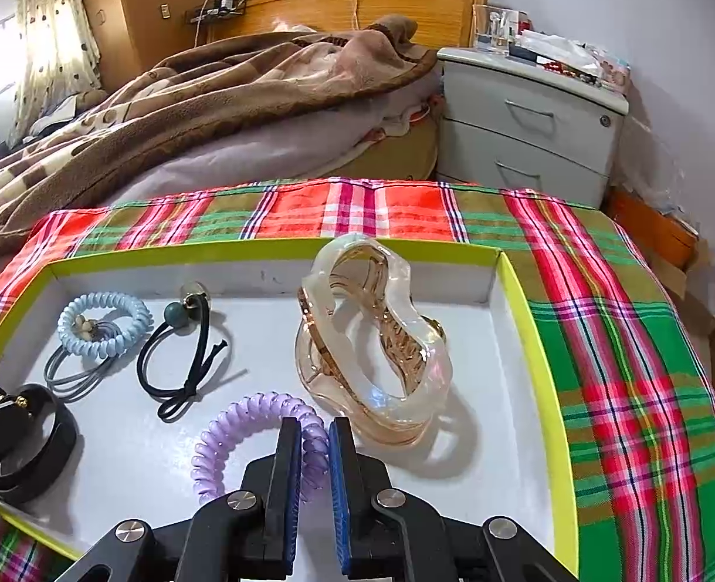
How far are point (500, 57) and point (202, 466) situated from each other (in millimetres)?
811

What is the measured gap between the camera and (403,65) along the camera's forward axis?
2.180ft

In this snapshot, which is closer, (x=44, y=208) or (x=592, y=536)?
(x=592, y=536)

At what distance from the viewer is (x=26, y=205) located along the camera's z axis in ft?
1.092

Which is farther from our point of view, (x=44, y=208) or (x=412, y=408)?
(x=44, y=208)

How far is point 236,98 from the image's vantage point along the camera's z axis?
0.494 meters

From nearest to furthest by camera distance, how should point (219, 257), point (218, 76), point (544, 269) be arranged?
1. point (219, 257)
2. point (544, 269)
3. point (218, 76)

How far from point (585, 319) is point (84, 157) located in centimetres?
57.5

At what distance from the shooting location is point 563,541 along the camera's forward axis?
2.88 inches

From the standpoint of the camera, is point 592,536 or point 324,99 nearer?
point 592,536

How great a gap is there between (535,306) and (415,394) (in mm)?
115

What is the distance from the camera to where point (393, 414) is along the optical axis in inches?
4.07

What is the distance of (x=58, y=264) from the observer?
17.5cm

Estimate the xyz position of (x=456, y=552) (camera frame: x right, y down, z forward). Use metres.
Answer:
(0.022, 0.052, 0.057)

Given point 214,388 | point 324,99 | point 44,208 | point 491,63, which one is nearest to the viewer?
point 214,388

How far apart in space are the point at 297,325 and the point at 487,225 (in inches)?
5.80

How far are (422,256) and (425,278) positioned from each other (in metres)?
0.011

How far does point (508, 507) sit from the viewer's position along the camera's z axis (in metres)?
0.106

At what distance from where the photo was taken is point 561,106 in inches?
21.62

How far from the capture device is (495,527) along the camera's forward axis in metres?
0.059

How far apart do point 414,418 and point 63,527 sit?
0.149 meters

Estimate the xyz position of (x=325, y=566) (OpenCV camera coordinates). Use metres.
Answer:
(-0.008, 0.089, 0.092)

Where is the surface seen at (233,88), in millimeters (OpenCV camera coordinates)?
(-187, -340, 502)
